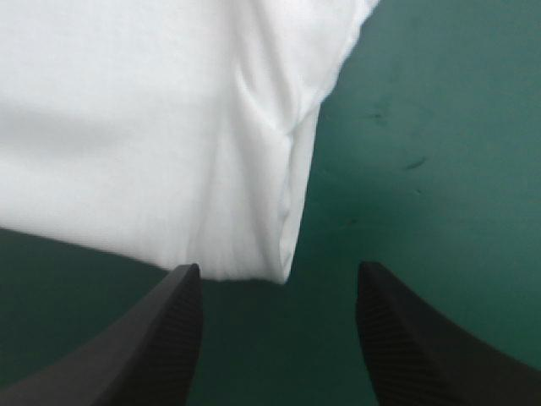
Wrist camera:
<question>Which is more close to camera, the surface at (x=124, y=304) or the surface at (x=114, y=381)? Format: JSON</question>
<answer>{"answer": "surface at (x=114, y=381)"}</answer>
<question>Checking: how far is the surface at (x=507, y=68) from the surface at (x=249, y=146), in m? Format: JSON</question>
<answer>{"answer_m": 0.094}</answer>
<question>Between the surface at (x=470, y=280) and the surface at (x=124, y=304), how far is it, in m? Format: JSON</question>
<answer>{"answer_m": 0.134}</answer>
<question>I'm checking: the surface at (x=249, y=146) further than 0.22 meters from the camera? Format: JSON</question>
<answer>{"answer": false}</answer>
<question>Find the depth of the surface at (x=247, y=172). Measure in m. Format: JSON</question>
<answer>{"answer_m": 0.146}</answer>
<question>Is the surface at (x=470, y=280) more distant from the camera than 0.077 meters? Format: JSON</question>
<answer>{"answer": true}</answer>
<question>Estimate depth: the surface at (x=507, y=68). Measure in m. Format: JSON</question>
<answer>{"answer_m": 0.146}</answer>
